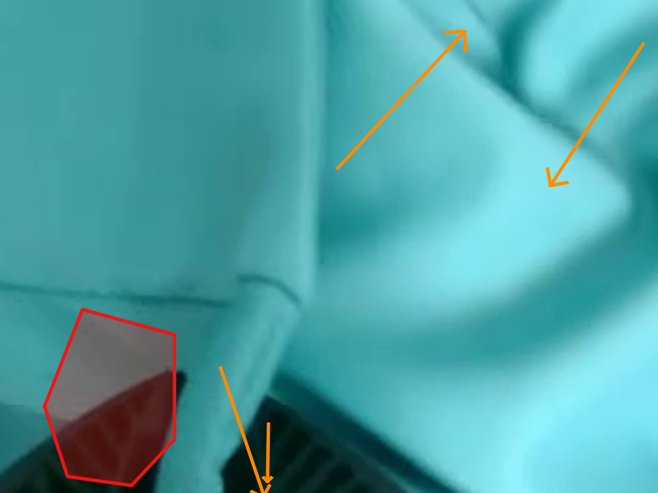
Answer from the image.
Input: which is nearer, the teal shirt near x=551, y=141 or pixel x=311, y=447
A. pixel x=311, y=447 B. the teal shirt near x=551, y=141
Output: A
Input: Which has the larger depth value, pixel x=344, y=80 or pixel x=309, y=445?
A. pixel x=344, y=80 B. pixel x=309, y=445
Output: A
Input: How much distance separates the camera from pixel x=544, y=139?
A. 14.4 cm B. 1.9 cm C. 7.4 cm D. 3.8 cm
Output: A
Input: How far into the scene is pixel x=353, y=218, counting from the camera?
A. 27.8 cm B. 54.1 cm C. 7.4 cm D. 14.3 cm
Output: D
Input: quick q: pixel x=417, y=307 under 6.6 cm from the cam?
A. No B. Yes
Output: A
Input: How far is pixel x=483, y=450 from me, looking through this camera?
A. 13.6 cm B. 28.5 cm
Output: A
